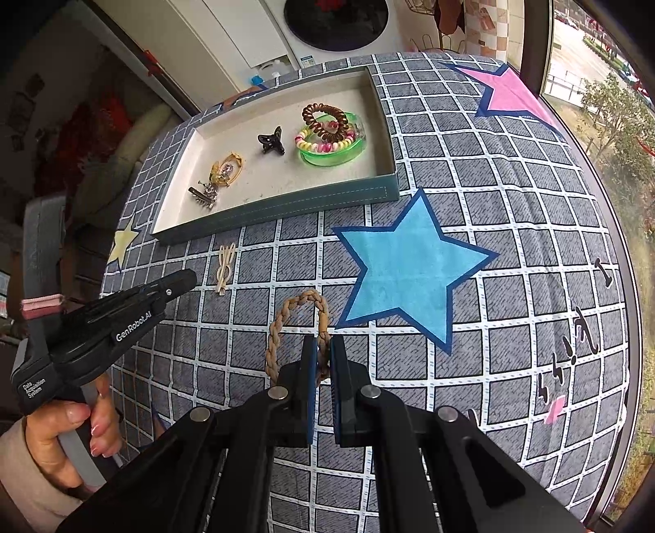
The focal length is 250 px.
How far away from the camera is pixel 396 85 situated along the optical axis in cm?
25.8

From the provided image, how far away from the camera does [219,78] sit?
817mm

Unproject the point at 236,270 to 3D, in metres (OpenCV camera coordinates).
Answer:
(-0.084, -0.010, 0.242)

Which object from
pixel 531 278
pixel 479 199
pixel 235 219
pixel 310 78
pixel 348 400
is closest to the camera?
pixel 348 400

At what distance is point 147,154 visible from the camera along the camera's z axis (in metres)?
0.45

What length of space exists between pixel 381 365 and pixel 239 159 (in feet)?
0.92

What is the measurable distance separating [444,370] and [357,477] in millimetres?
107

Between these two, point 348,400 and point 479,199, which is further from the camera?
point 479,199

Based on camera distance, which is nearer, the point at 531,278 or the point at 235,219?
the point at 531,278

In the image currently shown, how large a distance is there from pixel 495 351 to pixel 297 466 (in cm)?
18.1

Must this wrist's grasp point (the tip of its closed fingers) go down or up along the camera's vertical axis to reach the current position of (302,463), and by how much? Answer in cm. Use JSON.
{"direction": "down", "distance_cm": 11.4}

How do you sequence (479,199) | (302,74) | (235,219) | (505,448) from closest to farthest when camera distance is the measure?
(505,448)
(479,199)
(235,219)
(302,74)

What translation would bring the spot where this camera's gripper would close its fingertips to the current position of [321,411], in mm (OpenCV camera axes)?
(-1, 65, 47)

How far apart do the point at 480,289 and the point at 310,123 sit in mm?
229

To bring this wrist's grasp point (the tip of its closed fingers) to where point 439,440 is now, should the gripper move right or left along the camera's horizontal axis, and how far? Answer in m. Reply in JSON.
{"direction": "right", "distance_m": 0.031}

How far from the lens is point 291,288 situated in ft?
0.71

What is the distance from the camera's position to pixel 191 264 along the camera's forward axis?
0.27 metres

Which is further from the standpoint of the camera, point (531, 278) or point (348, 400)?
point (531, 278)

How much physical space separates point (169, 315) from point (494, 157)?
395 mm

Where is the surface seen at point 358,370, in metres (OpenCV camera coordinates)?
(0.014, 0.033, 0.088)

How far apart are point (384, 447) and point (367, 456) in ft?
0.46

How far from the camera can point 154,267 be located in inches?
11.70

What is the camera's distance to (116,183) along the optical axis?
2.827 ft

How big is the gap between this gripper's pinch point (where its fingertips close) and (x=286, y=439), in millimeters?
70

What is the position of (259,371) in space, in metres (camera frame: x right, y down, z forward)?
(-0.052, 0.078, 0.202)

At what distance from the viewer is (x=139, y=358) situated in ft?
0.85

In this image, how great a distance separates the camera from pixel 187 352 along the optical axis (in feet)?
0.77
